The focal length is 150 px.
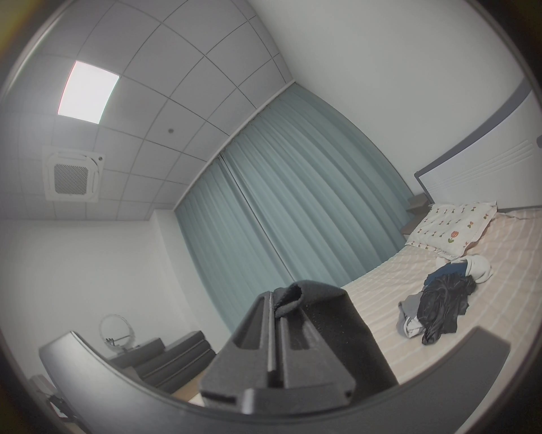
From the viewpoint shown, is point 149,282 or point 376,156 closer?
point 376,156

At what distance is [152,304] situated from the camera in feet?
5.827

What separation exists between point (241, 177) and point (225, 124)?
86.4cm

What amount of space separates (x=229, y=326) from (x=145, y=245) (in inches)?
86.14

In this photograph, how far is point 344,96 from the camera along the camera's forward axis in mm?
1134

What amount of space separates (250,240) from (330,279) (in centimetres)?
115.0

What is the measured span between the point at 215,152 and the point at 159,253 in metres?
2.152

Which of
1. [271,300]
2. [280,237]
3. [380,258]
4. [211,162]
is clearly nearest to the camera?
[271,300]

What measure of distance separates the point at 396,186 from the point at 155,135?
2935mm

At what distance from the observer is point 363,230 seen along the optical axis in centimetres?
142.0

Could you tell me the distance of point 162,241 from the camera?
91.07 inches

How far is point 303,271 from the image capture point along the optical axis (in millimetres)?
1695

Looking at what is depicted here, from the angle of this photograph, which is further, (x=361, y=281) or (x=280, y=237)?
(x=280, y=237)

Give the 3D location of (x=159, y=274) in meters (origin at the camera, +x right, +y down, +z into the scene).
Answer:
(-2.041, 1.051, 2.193)

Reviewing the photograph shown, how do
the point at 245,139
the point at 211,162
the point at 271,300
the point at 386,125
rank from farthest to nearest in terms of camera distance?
the point at 211,162
the point at 245,139
the point at 386,125
the point at 271,300

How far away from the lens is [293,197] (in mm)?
1766

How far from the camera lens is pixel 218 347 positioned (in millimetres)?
1863

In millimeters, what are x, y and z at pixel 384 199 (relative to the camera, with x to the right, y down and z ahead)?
(1238, -198, 1330)

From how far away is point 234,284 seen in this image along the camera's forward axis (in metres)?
2.139

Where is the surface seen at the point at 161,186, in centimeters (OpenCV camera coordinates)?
(-191.1, -53.8, 217.2)

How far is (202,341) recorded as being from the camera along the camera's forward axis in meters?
1.753

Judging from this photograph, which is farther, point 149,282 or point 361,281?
point 149,282

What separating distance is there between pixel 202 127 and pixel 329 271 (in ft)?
8.242
